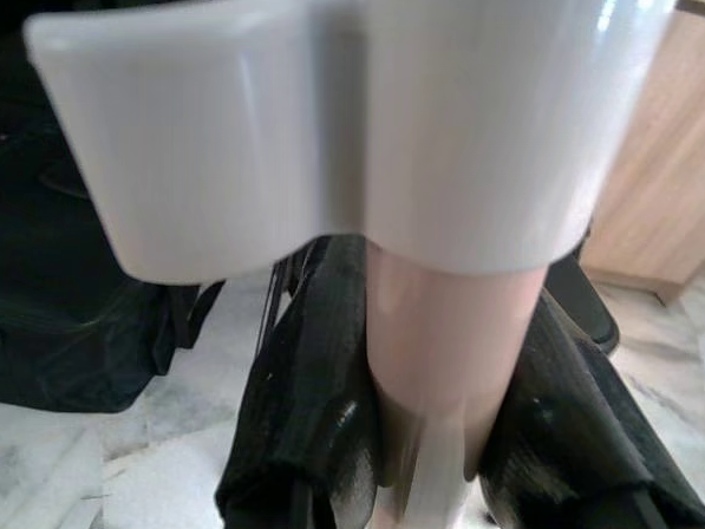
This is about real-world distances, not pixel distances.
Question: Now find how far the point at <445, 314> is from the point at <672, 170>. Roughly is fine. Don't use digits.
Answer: one thousand fifty-nine millimetres

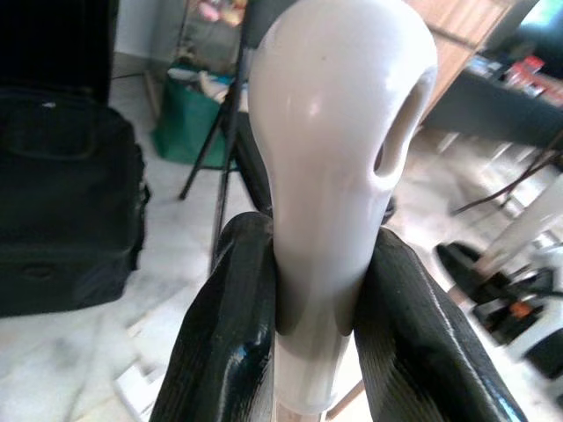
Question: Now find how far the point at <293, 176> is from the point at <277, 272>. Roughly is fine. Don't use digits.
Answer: twenty-five millimetres

